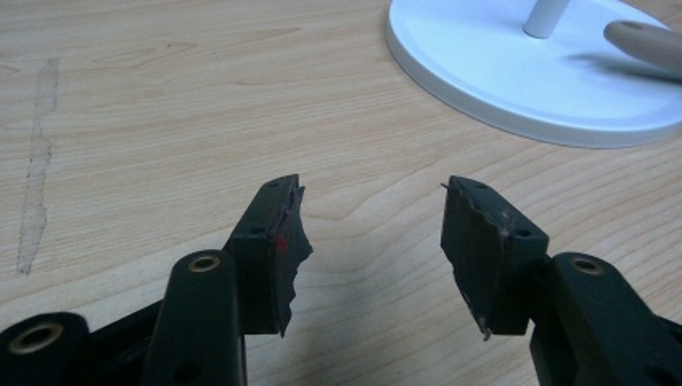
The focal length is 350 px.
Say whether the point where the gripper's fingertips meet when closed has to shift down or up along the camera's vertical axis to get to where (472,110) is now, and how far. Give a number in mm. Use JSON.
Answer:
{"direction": "up", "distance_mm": 49}

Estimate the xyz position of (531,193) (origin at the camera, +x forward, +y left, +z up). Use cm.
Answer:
(16.8, -9.2, 0.0)

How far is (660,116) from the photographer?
192 mm

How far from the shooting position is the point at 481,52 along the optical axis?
0.22 meters

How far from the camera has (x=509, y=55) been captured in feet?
0.73

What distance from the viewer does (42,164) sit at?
6.44 inches

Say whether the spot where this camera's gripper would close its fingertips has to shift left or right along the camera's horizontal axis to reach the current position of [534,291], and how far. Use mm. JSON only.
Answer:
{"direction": "right", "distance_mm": 30}

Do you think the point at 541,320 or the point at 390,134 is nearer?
the point at 541,320

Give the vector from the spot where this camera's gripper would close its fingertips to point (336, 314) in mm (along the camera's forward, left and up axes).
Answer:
(17, 11, -43)

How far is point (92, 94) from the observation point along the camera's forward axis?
195mm

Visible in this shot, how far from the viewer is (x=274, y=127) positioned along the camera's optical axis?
7.34 inches

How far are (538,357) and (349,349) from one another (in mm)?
68

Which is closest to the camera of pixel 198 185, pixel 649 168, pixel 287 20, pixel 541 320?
pixel 541 320

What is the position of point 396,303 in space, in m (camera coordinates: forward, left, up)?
(0.133, -0.021, -0.042)

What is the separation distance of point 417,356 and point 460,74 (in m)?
0.16

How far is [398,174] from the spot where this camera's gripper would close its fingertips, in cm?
6.3

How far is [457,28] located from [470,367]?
21.1cm

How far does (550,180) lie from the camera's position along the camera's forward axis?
0.569 ft

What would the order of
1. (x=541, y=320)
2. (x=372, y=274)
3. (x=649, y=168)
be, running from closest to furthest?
(x=541, y=320) < (x=372, y=274) < (x=649, y=168)

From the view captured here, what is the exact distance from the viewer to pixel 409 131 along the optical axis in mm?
190

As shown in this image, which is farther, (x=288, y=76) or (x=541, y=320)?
(x=288, y=76)

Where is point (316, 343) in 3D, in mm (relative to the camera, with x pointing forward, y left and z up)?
(122, 9, -53)

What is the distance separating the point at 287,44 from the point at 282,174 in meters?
0.12

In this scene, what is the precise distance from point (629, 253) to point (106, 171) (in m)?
0.24

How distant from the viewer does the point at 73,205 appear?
0.15 m

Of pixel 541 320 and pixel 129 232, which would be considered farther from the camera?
pixel 129 232

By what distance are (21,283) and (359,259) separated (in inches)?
5.03
